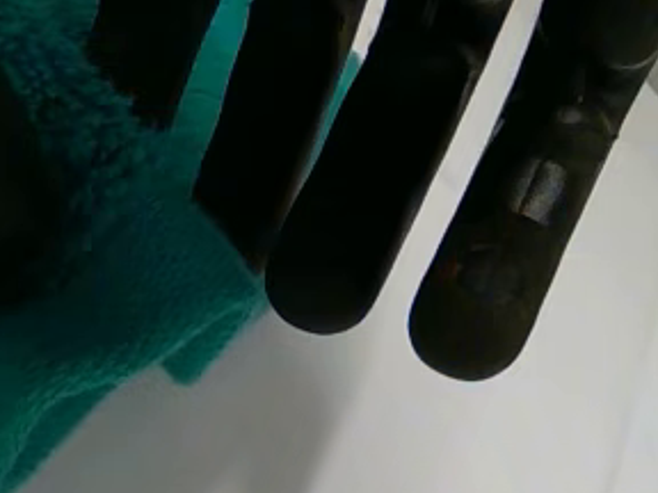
<question>Is the spot at pixel (592, 446) more distant from the camera than 60 centimeters? Yes or no?</question>
<answer>No.</answer>
<question>Is the spot at pixel (560, 405) more distant from the camera than 60 centimeters? Yes or no?</question>
<answer>No.</answer>
<question>Is the spot at pixel (334, 469) more distant from the camera than 10 centimeters? Yes or no?</question>
<answer>Yes.</answer>
